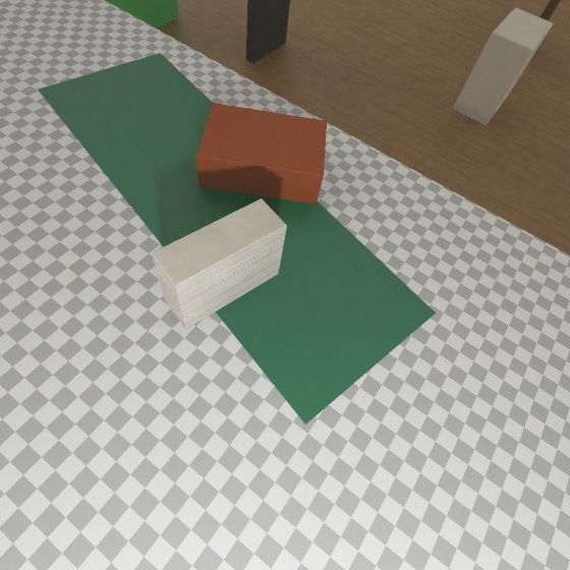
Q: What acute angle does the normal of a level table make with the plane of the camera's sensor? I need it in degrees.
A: 58
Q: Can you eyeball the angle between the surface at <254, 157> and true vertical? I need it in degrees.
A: 90
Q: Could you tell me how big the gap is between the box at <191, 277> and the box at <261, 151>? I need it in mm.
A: 97
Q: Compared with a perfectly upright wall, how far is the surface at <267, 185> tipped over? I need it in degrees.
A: 0
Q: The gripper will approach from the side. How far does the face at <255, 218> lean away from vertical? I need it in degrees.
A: 90
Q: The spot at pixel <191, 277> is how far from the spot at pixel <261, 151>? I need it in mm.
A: 249
